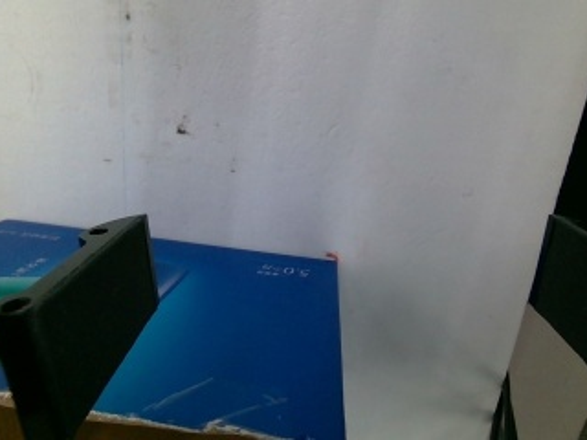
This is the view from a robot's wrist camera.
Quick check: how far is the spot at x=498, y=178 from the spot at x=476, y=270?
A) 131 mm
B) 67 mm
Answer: B)
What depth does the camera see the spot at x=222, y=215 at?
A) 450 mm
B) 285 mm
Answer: B)
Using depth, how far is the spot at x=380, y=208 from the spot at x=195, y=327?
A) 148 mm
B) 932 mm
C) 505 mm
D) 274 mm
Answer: A)
